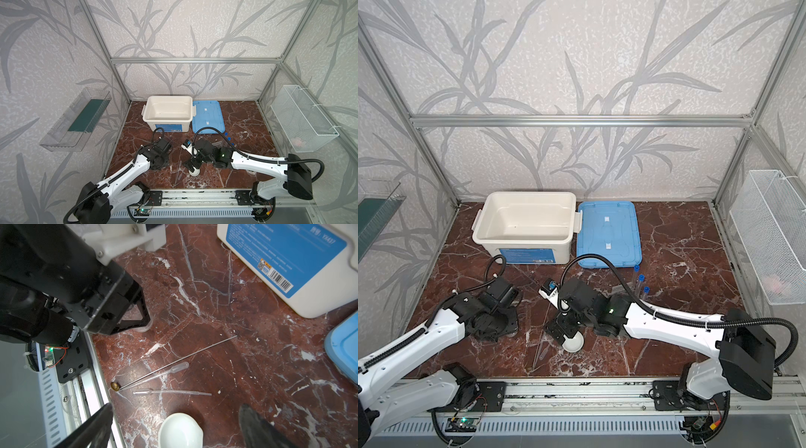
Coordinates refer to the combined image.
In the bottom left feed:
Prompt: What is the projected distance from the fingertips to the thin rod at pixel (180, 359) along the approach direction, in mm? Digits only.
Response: 134

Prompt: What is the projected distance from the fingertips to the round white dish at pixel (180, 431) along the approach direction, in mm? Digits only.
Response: 53

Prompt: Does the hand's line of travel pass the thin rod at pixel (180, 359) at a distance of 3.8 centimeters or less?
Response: no

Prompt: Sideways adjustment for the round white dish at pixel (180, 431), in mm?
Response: 11 right

